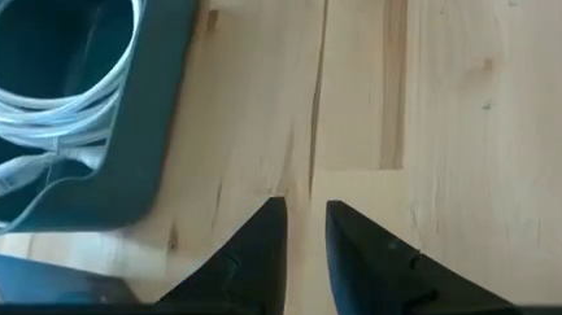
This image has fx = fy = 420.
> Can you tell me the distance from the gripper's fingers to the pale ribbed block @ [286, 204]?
I can't find the pale ribbed block in this picture.
